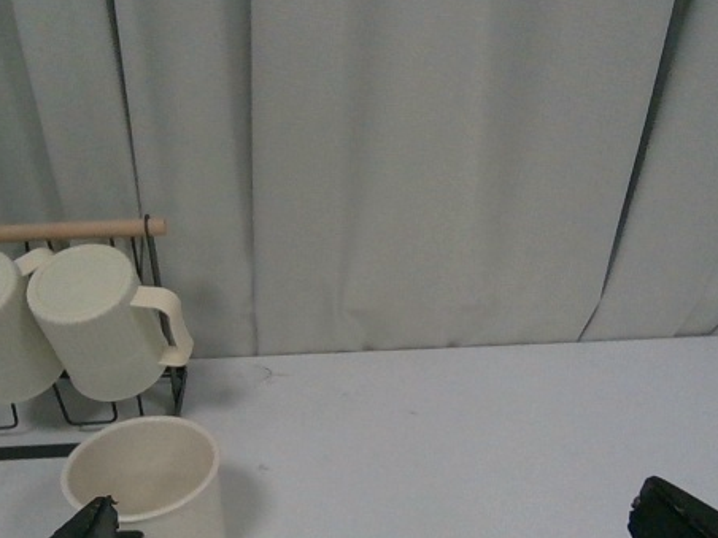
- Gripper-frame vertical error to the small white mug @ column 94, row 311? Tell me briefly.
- Go 112 millimetres down.
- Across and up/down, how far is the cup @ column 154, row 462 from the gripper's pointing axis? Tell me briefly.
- It's 106 millimetres left and 207 millimetres down.
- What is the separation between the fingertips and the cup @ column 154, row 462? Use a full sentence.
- The straight-line distance between the gripper tips and the cup @ column 154, row 462 is 349 millimetres.
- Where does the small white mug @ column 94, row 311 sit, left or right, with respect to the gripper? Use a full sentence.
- To line up with the small white mug @ column 94, row 311, the gripper must shift left.
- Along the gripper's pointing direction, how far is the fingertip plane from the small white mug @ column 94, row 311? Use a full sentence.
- The remaining forward travel before the fingers are even with the small white mug @ column 94, row 311 is 299 millimetres.
